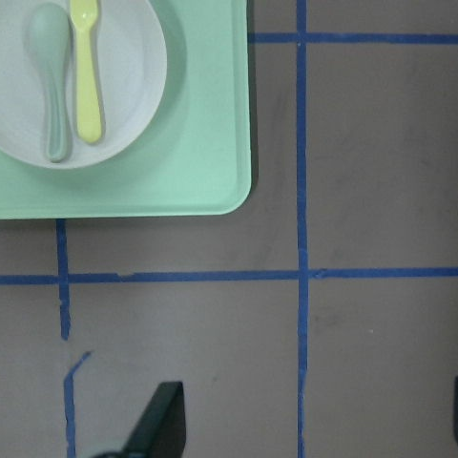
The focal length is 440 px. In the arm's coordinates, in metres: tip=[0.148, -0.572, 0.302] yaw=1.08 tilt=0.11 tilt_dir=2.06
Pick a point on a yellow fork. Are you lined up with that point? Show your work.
Yellow fork: pixel (85, 75)
Spot straight below the gripper: (280, 280)
Gap right in the image: about -0.185 m
Gap up in the image: about 0.207 m
Image right, in the arm's axes = (cos(yaw), sin(yaw)) = (cos(1.08), sin(1.08)) = (0.471, 0.882)
Image up, in the arm's axes = (-sin(yaw), cos(yaw)) = (-0.882, 0.471)
Move = gap right * image right + gap up * image up = -0.185 * (0.471, 0.882) + 0.207 * (-0.882, 0.471) = (-0.270, -0.066) m
Target = tip + move = (0.148, -0.572) + (-0.270, -0.066) = (-0.122, -0.638) m
Length of the move = sqrt((-0.270)^2 + (-0.066)^2) = 0.278 m
Lined up (within 0.02 m)? 0.278 >= 0.02, so no
